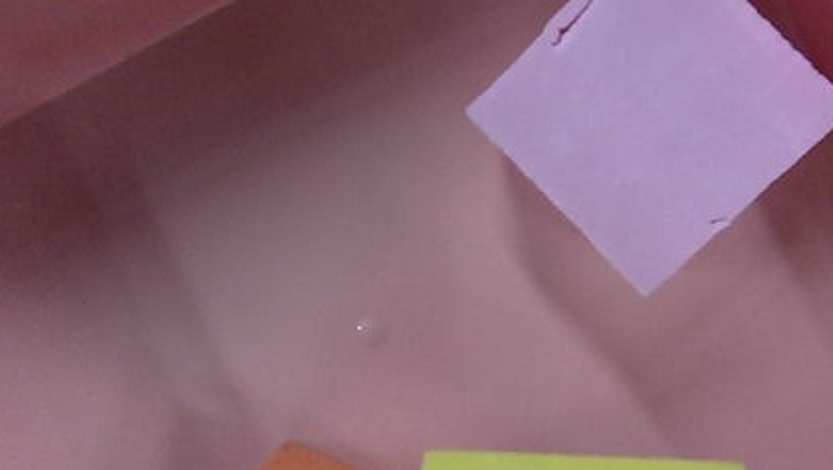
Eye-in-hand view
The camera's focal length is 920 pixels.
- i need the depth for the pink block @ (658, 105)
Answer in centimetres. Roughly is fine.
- 21 cm
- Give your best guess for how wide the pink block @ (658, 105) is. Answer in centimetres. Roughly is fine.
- 6 cm
